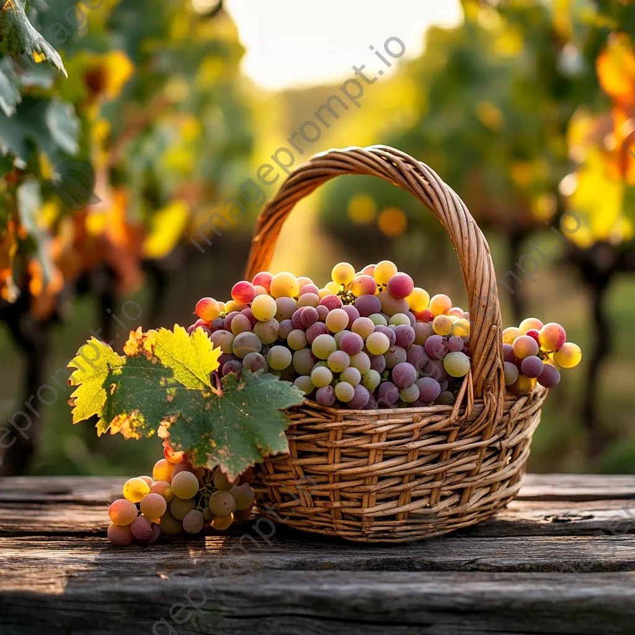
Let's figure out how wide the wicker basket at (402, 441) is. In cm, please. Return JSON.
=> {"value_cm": 19.4}
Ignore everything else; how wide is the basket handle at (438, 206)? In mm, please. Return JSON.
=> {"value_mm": 192}
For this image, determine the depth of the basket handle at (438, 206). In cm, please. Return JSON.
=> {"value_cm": 75.3}
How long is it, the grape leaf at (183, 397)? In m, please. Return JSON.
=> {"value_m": 0.169}
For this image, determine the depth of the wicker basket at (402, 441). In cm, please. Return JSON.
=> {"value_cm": 74.0}
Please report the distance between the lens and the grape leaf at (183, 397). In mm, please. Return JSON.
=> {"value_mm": 749}
